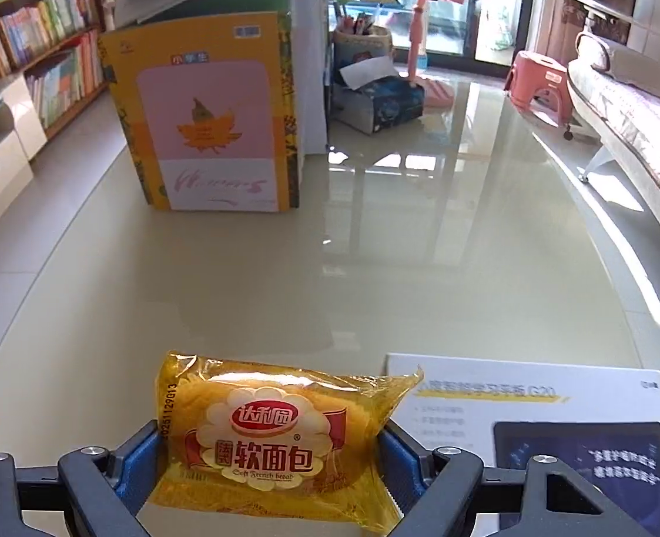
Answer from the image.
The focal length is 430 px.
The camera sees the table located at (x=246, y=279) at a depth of 43cm.
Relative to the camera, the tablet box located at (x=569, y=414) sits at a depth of 26cm.
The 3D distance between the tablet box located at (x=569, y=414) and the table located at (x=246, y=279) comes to 32cm.
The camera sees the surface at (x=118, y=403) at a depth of 33cm.
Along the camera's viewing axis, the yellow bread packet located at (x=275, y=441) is 11cm out.
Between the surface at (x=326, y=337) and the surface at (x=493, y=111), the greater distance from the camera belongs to the surface at (x=493, y=111).
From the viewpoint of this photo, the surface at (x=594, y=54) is 119cm away.
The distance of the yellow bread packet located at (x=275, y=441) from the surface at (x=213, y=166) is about 40cm.
